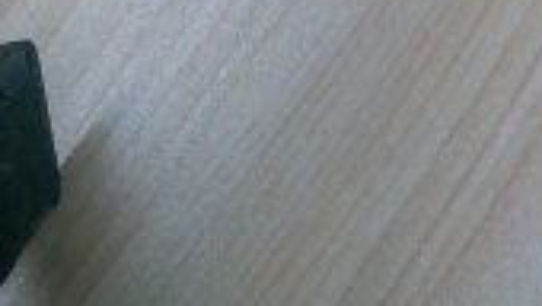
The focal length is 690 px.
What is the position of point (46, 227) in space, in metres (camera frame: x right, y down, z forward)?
(-0.030, 0.010, 0.100)

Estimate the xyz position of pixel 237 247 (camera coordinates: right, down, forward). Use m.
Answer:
(-0.004, 0.012, 0.096)

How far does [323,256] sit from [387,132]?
0.020 m

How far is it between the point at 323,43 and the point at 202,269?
0.037 metres

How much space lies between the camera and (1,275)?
77 millimetres

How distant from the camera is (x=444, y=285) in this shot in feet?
0.302

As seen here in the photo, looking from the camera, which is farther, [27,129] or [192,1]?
[192,1]

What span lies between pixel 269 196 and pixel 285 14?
0.028 m

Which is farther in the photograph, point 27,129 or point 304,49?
point 304,49

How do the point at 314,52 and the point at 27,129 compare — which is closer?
the point at 27,129

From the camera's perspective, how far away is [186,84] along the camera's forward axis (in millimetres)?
103

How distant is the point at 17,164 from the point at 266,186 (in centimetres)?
3.3

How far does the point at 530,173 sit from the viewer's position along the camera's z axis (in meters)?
0.095

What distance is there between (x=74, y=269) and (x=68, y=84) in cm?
2.7

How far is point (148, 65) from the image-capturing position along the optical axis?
0.344 feet

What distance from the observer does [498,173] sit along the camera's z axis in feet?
0.313

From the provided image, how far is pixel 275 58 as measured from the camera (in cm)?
10.3

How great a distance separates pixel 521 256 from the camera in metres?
0.092

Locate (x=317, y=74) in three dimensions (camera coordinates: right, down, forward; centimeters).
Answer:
(0.7, -1.2, 10.2)

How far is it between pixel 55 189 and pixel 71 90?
0.016 metres

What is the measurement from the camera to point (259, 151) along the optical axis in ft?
0.327
